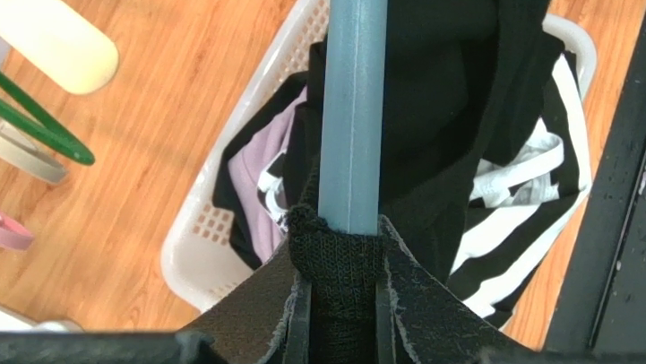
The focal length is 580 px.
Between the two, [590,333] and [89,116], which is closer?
[590,333]

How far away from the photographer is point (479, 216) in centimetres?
37.0

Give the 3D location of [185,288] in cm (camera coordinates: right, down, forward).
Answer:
(-11.4, 8.8, 49.3)

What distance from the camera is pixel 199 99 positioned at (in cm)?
65.9

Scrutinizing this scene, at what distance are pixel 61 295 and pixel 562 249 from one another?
0.516 metres

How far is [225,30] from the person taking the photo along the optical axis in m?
0.674

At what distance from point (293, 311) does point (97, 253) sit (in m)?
0.608

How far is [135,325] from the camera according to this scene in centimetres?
61.0

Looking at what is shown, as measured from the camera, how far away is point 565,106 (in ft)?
1.304

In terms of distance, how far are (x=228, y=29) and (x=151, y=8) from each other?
109mm

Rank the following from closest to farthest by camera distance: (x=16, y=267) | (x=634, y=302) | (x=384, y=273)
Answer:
(x=384, y=273) < (x=634, y=302) < (x=16, y=267)

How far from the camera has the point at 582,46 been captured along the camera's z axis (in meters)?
0.455

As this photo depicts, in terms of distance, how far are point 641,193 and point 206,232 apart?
0.397 metres

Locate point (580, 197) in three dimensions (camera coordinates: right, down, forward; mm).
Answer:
(179, 11, 396)

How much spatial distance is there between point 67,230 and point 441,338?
25.85 inches

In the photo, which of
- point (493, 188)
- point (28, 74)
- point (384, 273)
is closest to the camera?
point (384, 273)

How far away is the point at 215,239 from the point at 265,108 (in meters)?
0.128

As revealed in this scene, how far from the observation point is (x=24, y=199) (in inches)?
26.90

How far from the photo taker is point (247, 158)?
19.48 inches

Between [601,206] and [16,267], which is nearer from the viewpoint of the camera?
[601,206]

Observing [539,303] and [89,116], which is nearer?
[539,303]

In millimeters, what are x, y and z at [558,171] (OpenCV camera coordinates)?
(162, -7, 392)

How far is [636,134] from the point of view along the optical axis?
1.765ft
